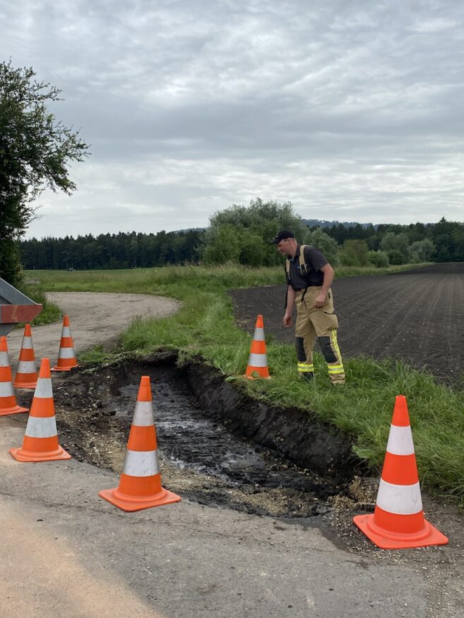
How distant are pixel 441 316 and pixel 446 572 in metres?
13.8

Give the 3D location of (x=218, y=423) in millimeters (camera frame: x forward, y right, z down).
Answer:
(7193, -158, 1358)

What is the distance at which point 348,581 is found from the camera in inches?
118

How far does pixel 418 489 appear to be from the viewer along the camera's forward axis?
3.59 metres

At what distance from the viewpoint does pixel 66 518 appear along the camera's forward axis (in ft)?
12.4

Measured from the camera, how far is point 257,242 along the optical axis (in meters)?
44.9

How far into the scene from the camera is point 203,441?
6.42 metres

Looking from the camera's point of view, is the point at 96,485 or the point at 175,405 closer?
the point at 96,485

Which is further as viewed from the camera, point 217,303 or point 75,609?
point 217,303

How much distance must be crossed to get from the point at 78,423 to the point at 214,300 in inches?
503

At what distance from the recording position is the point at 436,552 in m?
3.34

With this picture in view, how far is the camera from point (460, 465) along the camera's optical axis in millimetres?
4272

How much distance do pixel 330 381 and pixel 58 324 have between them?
966 cm

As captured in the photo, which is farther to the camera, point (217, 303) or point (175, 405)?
point (217, 303)

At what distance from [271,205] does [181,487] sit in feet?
194

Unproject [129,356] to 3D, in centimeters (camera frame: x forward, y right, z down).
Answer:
(995, -168, 78)

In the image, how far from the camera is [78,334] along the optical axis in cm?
1265

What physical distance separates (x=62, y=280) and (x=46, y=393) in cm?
3684

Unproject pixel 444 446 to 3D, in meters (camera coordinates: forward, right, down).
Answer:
(4.61, 1.62, 1.05)

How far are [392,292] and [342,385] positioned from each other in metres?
21.4

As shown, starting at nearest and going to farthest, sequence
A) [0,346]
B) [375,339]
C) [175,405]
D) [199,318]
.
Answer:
[0,346], [175,405], [375,339], [199,318]

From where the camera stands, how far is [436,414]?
5655mm

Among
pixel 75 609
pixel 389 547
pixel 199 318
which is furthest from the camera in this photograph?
pixel 199 318
